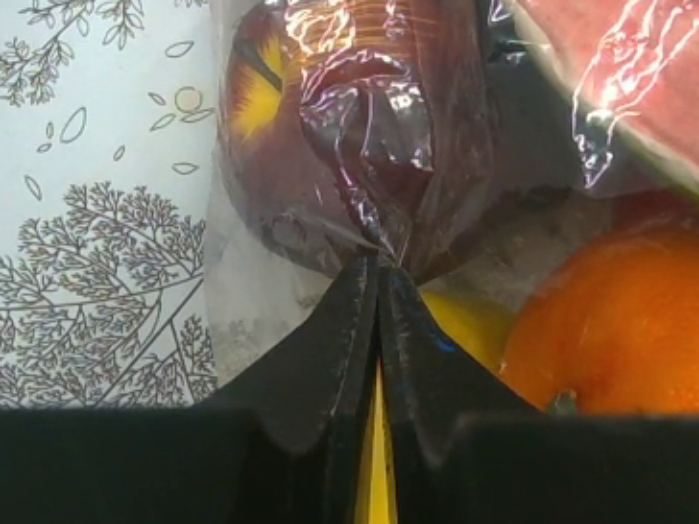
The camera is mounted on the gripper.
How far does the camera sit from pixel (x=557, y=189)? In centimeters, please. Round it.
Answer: I'd estimate 13 cm.
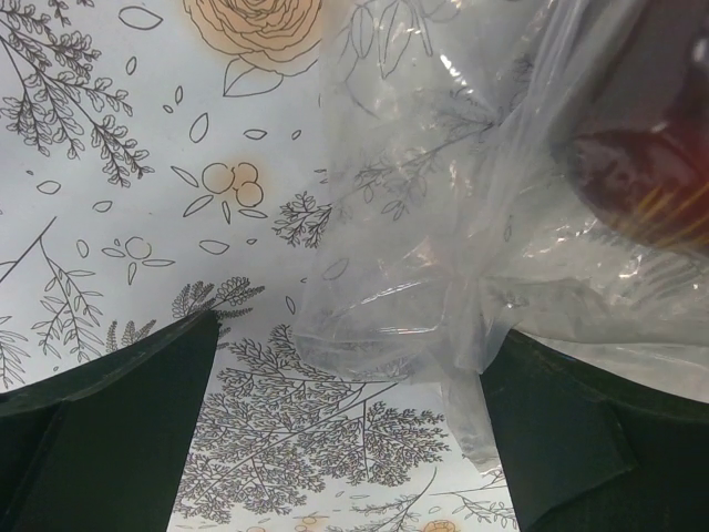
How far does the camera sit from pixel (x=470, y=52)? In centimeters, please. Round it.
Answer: I'd estimate 11 cm.
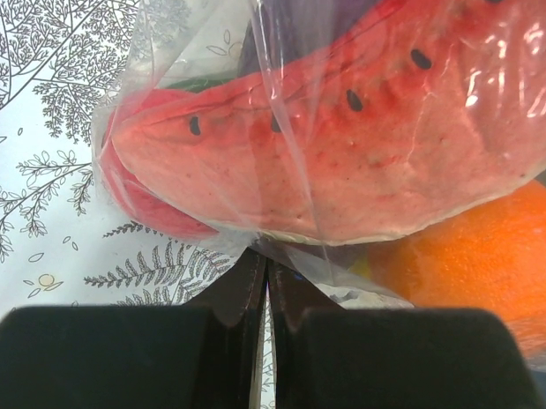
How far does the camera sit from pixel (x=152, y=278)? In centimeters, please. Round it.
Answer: I'd estimate 20 cm.
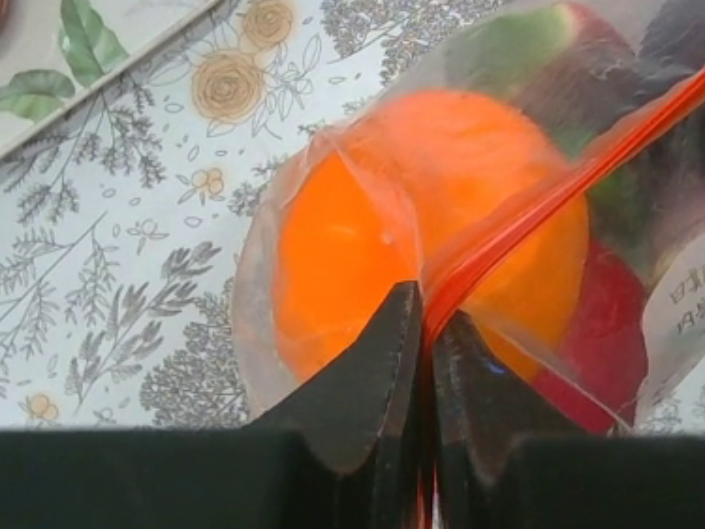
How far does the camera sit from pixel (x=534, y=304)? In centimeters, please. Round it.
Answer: I'd estimate 15 cm.
